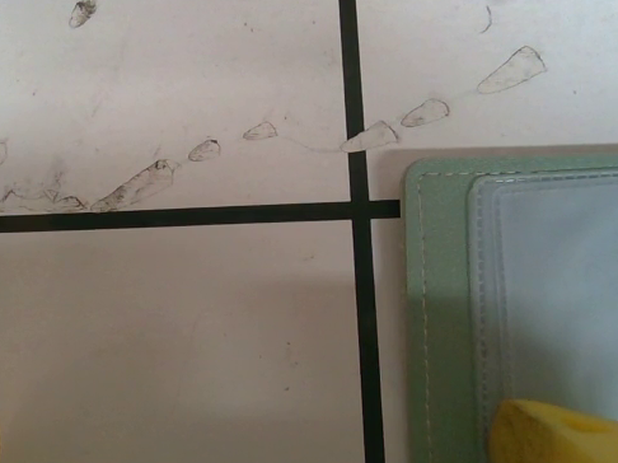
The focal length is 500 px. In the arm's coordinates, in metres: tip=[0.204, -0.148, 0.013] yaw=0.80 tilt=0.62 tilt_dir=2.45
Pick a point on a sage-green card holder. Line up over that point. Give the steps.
Sage-green card holder: pixel (448, 341)
Spot straight below the gripper: (245, 414)
Gap right in the image ≈ 0.041 m
Gap up in the image ≈ 0.015 m
Image right, in the arm's axes = (cos(yaw), sin(yaw)) = (cos(0.80), sin(0.80)) = (0.697, 0.717)
Image up, in the arm's axes = (-sin(yaw), cos(yaw)) = (-0.717, 0.697)
Move = gap right · image right + gap up · image up = 0.041 · (0.697, 0.717) + 0.015 · (-0.717, 0.697) = (0.018, 0.040) m
New position = tip + move = (0.204, -0.148) + (0.018, 0.040) = (0.222, -0.108) m
Distance to move = √(0.018² + 0.040²) = 0.044 m
Lined up already (within 0.02 m)? 0.044 ≥ 0.02, so no
